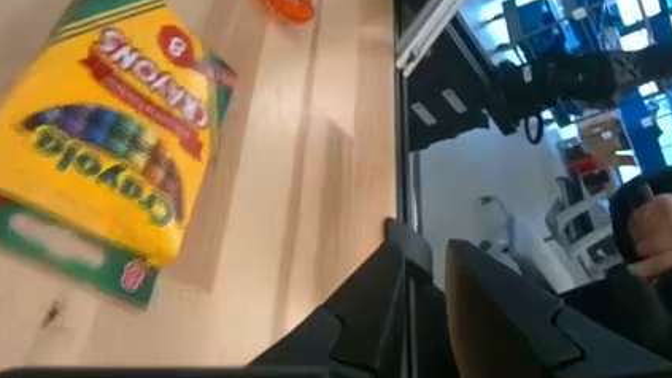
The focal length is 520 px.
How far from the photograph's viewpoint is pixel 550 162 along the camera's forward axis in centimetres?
485.7

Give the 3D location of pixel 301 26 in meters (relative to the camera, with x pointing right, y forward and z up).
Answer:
(-0.022, 0.331, 0.105)

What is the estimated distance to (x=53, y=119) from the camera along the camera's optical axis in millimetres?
169

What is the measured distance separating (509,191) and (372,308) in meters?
3.813

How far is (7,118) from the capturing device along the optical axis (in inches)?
6.32

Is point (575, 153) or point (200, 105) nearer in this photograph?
point (200, 105)

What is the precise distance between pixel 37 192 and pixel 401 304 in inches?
5.14

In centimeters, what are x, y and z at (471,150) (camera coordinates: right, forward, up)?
(88.0, 327.0, 25.3)

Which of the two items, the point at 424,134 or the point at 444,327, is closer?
the point at 444,327

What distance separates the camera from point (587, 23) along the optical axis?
4121 mm

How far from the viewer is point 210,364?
0.203 metres

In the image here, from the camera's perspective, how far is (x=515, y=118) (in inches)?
25.95

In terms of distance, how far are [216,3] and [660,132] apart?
4914 millimetres

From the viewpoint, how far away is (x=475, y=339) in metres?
0.083

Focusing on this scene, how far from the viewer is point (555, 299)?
0.075 metres

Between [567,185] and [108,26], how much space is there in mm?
3164

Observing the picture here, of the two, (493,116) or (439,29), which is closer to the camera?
(439,29)
